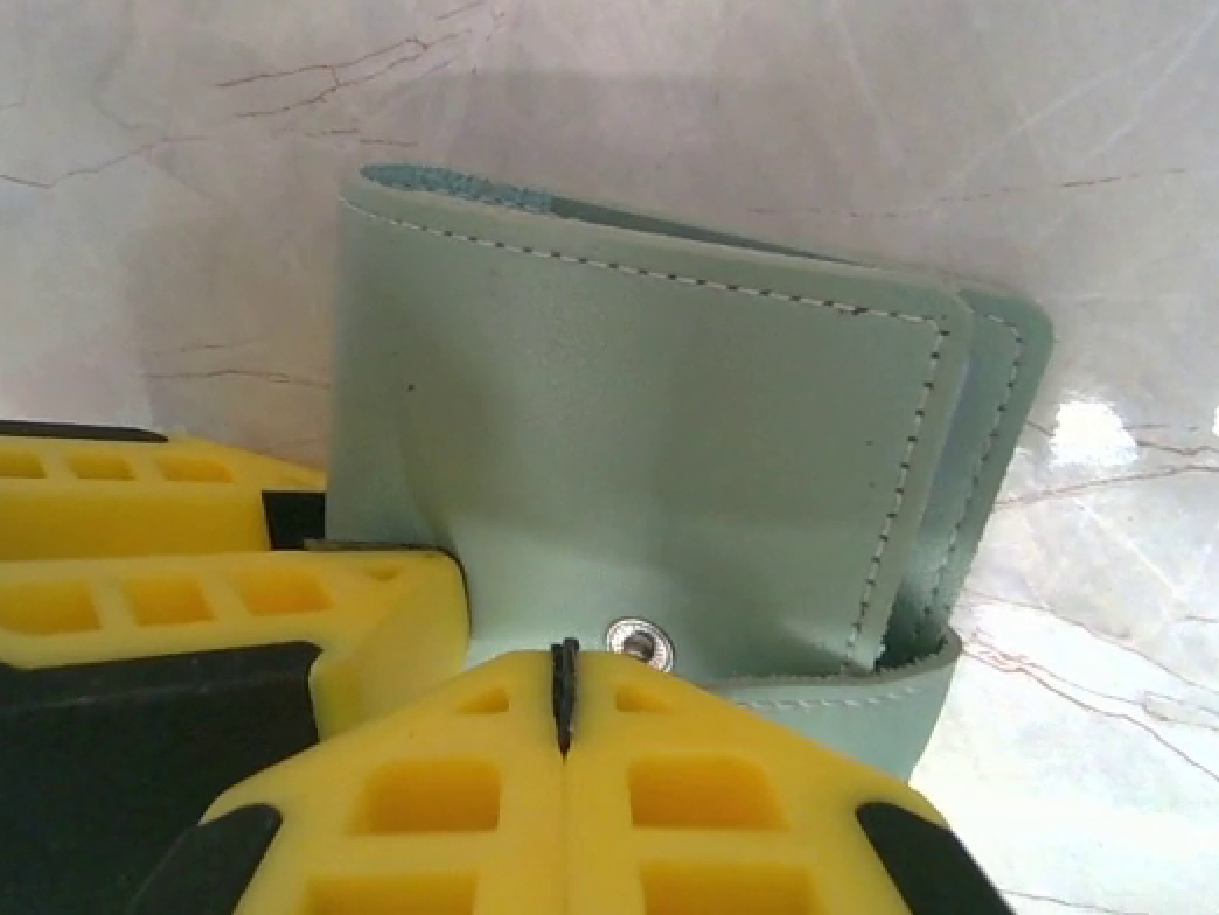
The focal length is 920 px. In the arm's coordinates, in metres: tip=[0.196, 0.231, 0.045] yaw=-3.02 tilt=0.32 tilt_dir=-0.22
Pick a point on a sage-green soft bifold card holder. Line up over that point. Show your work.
Sage-green soft bifold card holder: at (739, 442)
Going straight down, the gripper lands at: (612, 594)
Gap right in the image ≈ 0.014 m
Gap up in the image ≈ 0.022 m
Image right, in the arm's axes = (cos(yaw), sin(yaw)) = (cos(-3.02), sin(-3.02)) = (-0.993, -0.121)
Image up, in the arm's axes = (-sin(yaw), cos(yaw)) = (0.121, -0.993)
Move = gap right × image right + gap up × image up = 0.014 × (-0.993, -0.121) + 0.022 × (0.121, -0.993) = (-0.011, -0.024) m
Target = tip + move = (0.196, 0.231) + (-0.011, -0.024) = (0.185, 0.207) m
Distance to move = √((-0.011)² + (-0.024)²) = 0.026 m
Lined up to begin with (within 0.02 m)? 0.026 ≥ 0.02, so no
